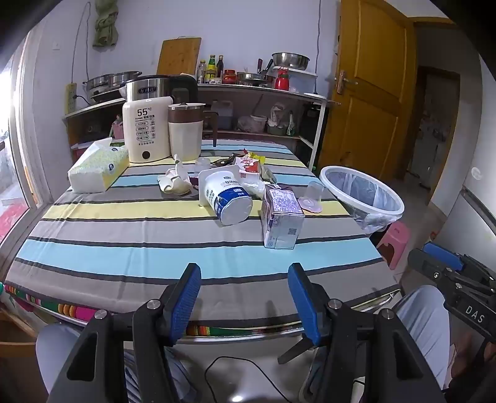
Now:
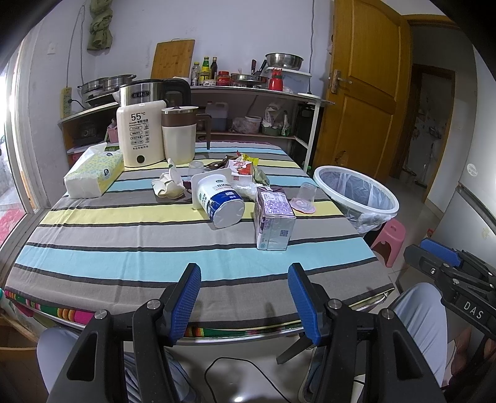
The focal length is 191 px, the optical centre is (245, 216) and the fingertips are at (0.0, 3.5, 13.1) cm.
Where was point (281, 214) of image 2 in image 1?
[290, 212]
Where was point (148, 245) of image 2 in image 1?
[153, 241]
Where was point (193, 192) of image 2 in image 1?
[200, 189]
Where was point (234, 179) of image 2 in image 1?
[241, 176]
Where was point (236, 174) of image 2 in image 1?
[243, 172]
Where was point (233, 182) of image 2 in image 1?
[240, 179]
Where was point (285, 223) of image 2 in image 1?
[293, 221]
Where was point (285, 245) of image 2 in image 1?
[292, 243]
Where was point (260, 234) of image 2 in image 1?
[268, 232]
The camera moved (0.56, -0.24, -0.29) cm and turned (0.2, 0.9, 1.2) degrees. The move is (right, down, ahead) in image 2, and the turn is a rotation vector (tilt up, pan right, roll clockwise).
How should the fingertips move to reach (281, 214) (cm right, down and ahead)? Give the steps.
In image 1: (290, 212)
Lens distortion: small
Corrected for the turn = (290, 212) rotated by (-0.2, -0.9, -1.2) degrees = (287, 212)
Disparity in x = 287 - 281 = 6 px, too small to triangulate
Depth by eye ≈ 20.3 cm
Right of the camera = (x - centre x) × depth / focal length = (281 - 245) × 20.3 / 191 = 3.8 cm
Down from the camera = (y - centre y) × depth / focal length = (214 - 216) × 20.3 / 191 = -0.2 cm
From the fingertips = (right, down, depth) - fingertips = (3.8, -0.2, 20.3) - (0.0, 3.5, 13.1) = (3.8, -3.7, 7.2) cm
If I closed now, would that point be between the fingertips? no
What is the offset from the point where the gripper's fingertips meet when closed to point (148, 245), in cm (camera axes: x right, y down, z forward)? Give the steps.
In image 1: (153, 241)
Lens distortion: too large to triangulate
Depth by eye ≈ 21.5 cm
Right of the camera ≈ -12.1 cm
Down from the camera ≈ 3.6 cm
From the fingertips = (right, down, depth) - fingertips = (-12.1, 3.6, 21.5) - (0.0, 3.5, 13.1) = (-12.1, 0.1, 8.4) cm
If I closed now, would that point be between the fingertips? no
